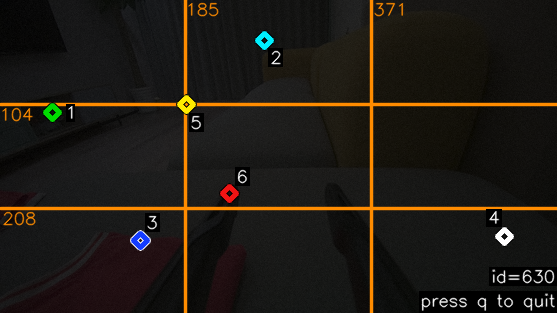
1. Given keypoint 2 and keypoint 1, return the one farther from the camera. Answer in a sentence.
I'd go with keypoint 2.
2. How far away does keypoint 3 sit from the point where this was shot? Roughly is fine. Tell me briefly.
About 1 ft.
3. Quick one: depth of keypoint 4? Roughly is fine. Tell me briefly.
Roughly 1 ft.
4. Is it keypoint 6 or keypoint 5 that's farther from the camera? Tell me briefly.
Probably keypoint 5.
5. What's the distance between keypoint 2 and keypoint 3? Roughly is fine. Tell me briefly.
12 ft or so.
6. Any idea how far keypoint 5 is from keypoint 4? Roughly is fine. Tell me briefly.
approx 13 ft
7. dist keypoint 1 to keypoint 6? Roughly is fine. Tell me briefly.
Around 10 ft, point to point.
